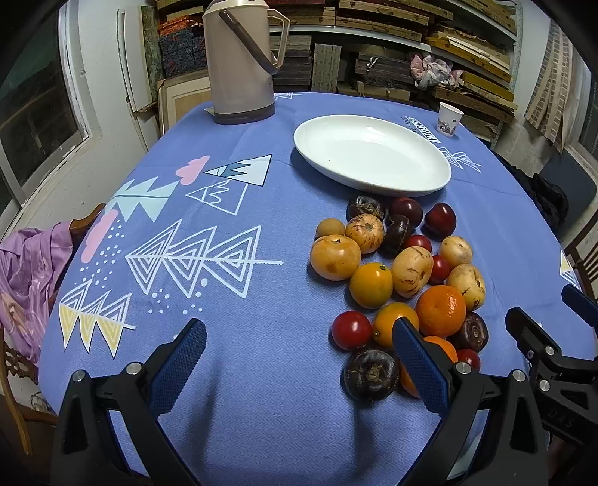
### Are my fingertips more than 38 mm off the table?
yes

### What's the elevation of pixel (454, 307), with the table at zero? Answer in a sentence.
Relative to the table, the height of pixel (454, 307) is 37 mm.

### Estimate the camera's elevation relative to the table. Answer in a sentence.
The camera is 183 mm above the table.

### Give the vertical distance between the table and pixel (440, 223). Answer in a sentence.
Relative to the table, the height of pixel (440, 223) is 24 mm.

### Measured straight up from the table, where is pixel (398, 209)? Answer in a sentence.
Relative to the table, the height of pixel (398, 209) is 26 mm.

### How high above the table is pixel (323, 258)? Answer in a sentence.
Relative to the table, the height of pixel (323, 258) is 31 mm.

